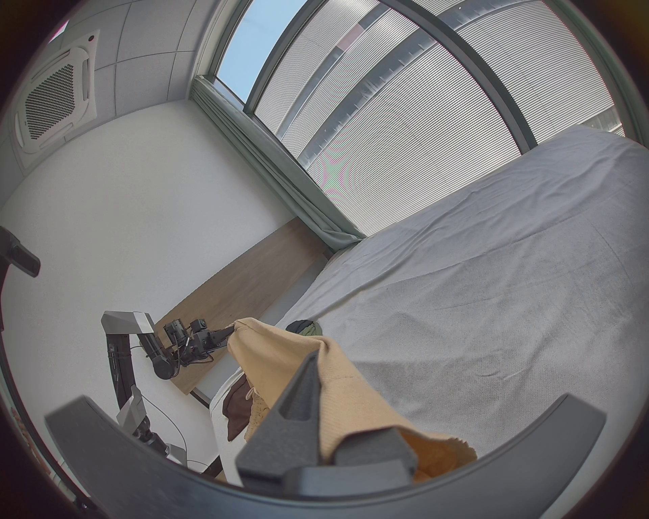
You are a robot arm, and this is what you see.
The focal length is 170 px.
| deeper of the spot at (248, 243) and the spot at (444, 294) | spot at (248, 243) |
| viewer distance to the spot at (263, 229) (feet) | 4 |
| the spot at (302, 134) / the spot at (263, 229) distance (feet) | 3 |
